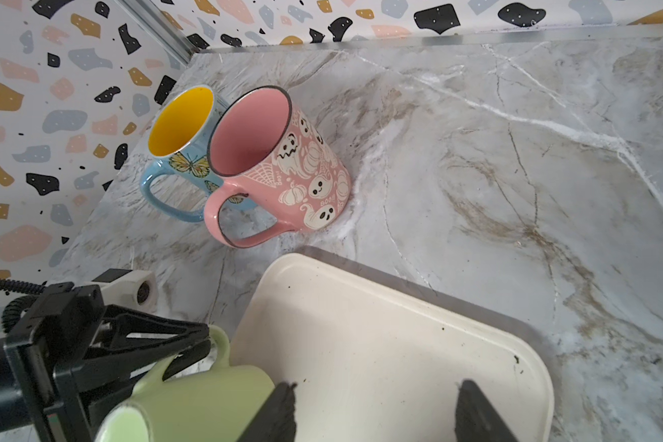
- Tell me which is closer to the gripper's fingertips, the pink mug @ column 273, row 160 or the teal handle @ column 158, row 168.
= pink mug
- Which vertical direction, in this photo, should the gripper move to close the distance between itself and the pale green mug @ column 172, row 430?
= down
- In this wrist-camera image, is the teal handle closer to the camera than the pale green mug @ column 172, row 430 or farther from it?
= farther
